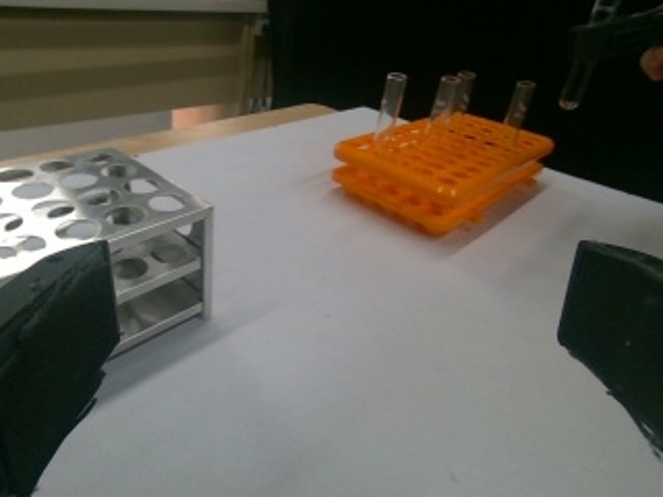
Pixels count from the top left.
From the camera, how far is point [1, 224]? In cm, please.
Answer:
18.2 centimetres
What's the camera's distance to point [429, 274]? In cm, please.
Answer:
34.0 centimetres
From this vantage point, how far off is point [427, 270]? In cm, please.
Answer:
34.5 centimetres
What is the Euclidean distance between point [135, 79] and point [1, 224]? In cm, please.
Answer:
160.1 centimetres
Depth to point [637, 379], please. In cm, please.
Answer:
8.2 centimetres
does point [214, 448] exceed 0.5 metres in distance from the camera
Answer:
nope
